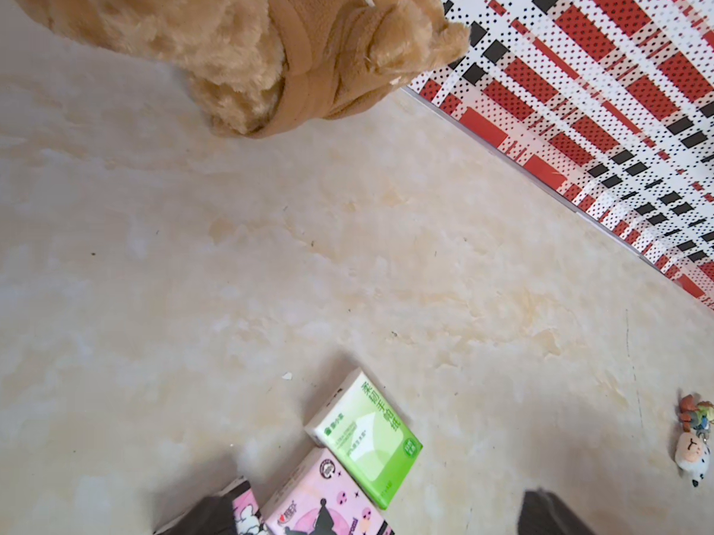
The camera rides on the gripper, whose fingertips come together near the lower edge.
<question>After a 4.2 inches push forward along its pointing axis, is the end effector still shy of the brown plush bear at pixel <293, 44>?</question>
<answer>yes</answer>
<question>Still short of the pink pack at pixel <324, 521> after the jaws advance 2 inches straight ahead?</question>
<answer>yes</answer>
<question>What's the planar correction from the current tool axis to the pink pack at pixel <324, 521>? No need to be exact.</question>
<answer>1 inch left / 6 inches down</answer>
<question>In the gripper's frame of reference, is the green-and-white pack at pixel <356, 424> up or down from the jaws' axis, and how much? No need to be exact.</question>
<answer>4 inches down</answer>
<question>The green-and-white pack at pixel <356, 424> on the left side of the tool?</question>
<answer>yes</answer>
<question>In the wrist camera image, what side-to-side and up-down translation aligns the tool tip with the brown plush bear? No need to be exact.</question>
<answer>2 inches left / 4 inches up</answer>
